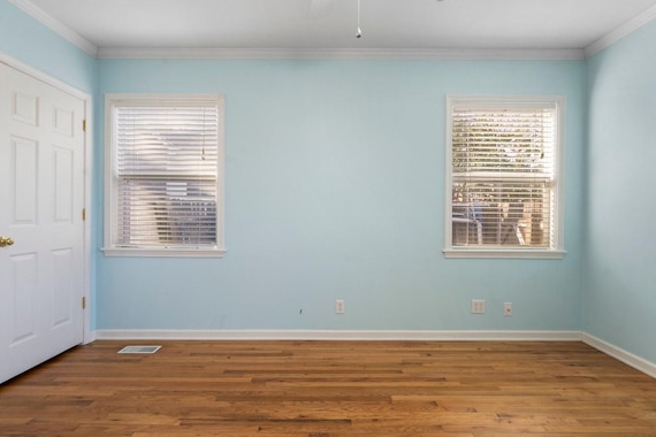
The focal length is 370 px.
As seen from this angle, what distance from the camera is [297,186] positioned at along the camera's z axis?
348cm

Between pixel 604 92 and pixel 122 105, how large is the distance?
4.38 metres

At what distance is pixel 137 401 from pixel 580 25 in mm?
4308

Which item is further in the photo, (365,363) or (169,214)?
(169,214)

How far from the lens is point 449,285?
11.4ft

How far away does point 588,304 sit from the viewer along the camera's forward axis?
3380 millimetres

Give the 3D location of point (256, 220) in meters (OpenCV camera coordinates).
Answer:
(-0.68, 0.01, 3.50)

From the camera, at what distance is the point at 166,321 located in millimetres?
3534

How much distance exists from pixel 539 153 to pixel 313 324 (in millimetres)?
2697

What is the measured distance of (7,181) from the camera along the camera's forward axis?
8.48ft

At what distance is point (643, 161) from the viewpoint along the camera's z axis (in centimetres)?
276

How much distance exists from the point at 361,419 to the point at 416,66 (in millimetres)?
2961

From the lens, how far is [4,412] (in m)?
2.27

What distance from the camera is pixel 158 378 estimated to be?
2.71 meters

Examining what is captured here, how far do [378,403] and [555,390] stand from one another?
1245 millimetres

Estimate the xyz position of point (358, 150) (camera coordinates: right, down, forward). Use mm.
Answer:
(289, -645, 3458)

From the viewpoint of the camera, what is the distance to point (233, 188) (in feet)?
11.5

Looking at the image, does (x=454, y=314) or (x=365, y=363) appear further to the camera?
(x=454, y=314)

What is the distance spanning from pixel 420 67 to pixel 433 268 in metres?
1.90

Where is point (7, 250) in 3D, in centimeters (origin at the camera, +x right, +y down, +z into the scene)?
(-219, 22, 259)

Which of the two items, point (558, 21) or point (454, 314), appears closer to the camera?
point (558, 21)
